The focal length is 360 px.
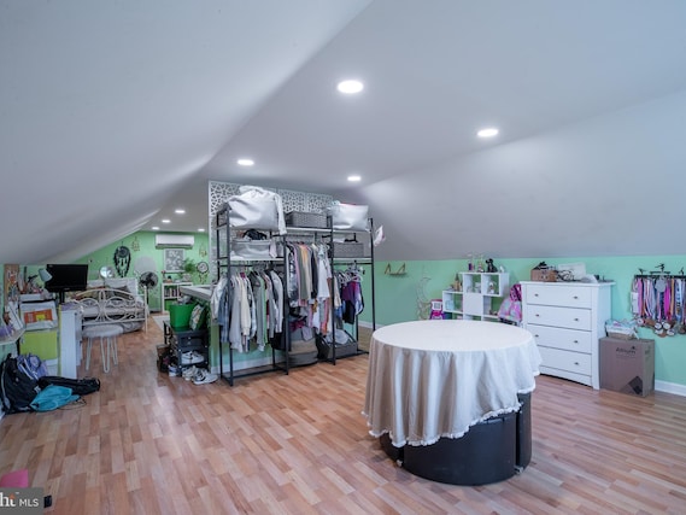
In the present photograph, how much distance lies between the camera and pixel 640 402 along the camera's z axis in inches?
127

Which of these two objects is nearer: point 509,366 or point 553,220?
point 509,366

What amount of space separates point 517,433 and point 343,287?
2.92 meters

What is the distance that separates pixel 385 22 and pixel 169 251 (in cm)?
1037

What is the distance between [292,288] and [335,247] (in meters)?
0.88

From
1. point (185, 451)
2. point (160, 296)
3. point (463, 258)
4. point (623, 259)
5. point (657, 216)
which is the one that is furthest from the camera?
point (160, 296)

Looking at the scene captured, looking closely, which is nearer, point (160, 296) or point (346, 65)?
point (346, 65)

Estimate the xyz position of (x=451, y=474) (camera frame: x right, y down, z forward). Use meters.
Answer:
(0.63, 1.25, 2.08)

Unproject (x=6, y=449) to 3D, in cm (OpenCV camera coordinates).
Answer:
(-238, 136, 258)

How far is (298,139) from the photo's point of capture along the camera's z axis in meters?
3.04

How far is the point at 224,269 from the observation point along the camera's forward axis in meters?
4.37

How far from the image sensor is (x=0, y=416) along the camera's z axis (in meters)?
3.10

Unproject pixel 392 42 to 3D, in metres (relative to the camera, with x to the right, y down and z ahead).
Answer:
(0.23, -1.01, 1.70)

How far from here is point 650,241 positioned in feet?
11.2

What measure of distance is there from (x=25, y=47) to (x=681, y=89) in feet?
10.5

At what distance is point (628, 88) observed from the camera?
2206 mm

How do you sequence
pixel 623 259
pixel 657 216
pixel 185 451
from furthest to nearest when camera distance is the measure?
pixel 623 259 > pixel 657 216 > pixel 185 451

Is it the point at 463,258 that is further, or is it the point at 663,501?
the point at 463,258

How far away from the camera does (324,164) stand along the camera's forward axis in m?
3.80

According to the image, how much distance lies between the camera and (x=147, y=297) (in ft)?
31.4

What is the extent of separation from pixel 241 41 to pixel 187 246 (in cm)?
1034

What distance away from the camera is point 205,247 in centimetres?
1100

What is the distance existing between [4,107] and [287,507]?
205cm
